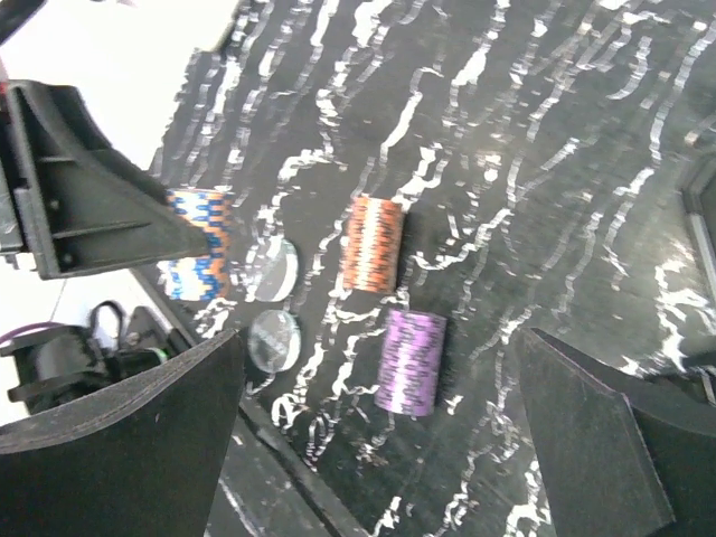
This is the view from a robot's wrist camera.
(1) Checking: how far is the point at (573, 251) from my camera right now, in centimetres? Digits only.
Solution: 29.9
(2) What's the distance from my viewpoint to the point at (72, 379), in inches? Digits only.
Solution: 17.4
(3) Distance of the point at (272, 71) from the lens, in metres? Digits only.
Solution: 0.503
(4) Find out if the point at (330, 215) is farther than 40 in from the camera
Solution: No
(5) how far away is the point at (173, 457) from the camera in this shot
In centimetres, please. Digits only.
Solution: 10.1
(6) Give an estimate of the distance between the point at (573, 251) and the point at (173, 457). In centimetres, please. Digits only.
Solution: 26.8
